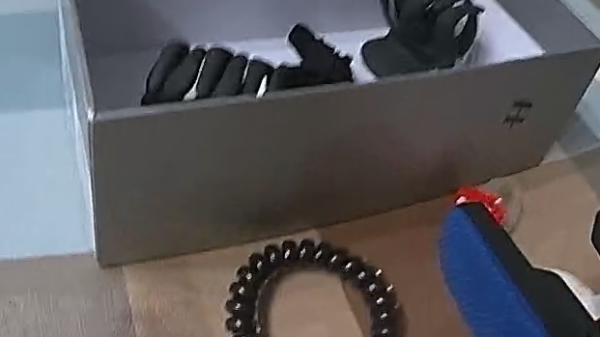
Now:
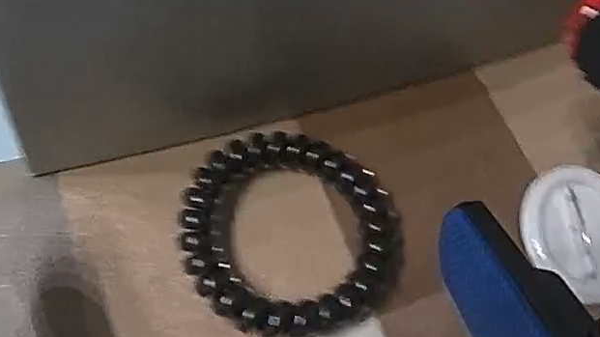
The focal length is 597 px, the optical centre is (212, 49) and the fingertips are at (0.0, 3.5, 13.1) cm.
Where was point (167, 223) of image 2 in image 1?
[215, 309]
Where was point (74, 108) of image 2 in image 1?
[144, 217]
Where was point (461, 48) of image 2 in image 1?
[456, 173]
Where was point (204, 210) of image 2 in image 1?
[246, 299]
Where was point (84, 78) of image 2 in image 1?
[162, 195]
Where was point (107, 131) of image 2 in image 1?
[167, 235]
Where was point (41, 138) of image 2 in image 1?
[111, 238]
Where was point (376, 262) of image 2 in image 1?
out of view
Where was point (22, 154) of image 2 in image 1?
[93, 249]
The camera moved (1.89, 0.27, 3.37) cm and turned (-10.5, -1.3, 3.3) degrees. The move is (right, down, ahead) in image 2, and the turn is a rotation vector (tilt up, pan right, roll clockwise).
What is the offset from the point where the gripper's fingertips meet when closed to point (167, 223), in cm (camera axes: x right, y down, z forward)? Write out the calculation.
Match in image 1: (215, 309)
Lens distortion: significant, but it mostly cancels in the depth
Without the rotation = (215, 309) rotated by (10.5, 1.3, -3.3) degrees = (239, 186)
Shift in x = 239 − 167 = 72 px
Pixels from centre = 239 − 212 = 27 px
Depth = (focal length × move right − pixels from centre × move ahead) ÷ shift = (597 × 1.89 − 27 × 3.37) ÷ 72 = (1128.33 − 90.99) ÷ 72 = 1037.34 ÷ 72 = 14.4 cm
Right of the camera = (x − centre x) × depth ÷ focal length = (167 − 212) × 14.4 ÷ 597 = -1.1 cm
Down from the camera = (y − centre y) × depth ÷ focal length = (223 − 49) × 14.4 ÷ 597 = 4.2 cm
From the fingertips = (right, down, depth) − fingertips = (-1.1, 4.2, 14.4) − (0.0, 3.5, 13.1) = (-1.1, 0.7, 1.3) cm
Between the fingers? maybe
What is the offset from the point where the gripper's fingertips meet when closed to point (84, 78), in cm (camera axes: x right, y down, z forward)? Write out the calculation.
Match in image 1: (162, 195)
Lens distortion: small
Without the rotation = (162, 195) rotated by (10.5, 1.3, -3.3) degrees = (182, 85)
Shift in x = 182 − 84 = 98 px
Pixels from centre = 182 − 212 = -30 px
Depth = (focal length × move right − pixels from centre × move ahead) ÷ shift = (597 × 1.89 − (-30) × 3.37) ÷ 98 = (1128.33 − (-101.1)) ÷ 98 = 1229.43 ÷ 98 = 12.5 cm
Right of the camera = (x − centre x) × depth ÷ focal length = (84 − 212) × 12.5 ÷ 597 = -2.7 cm
Down from the camera = (y − centre y) × depth ÷ focal length = (78 − 49) × 12.5 ÷ 597 = 0.6 cm
From the fingertips = (right, down, depth) − fingertips = (-2.7, 0.6, 12.5) − (0.0, 3.5, 13.1) = (-2.7, -2.9, -0.6) cm
Between the fingers? no
